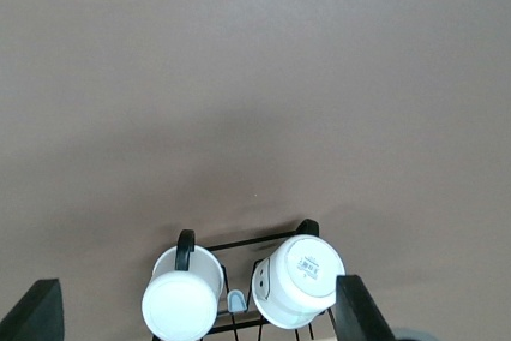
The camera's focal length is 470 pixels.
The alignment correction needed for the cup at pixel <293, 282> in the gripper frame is 0.08m to the right and 0.17m down.
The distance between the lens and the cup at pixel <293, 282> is 0.52m.
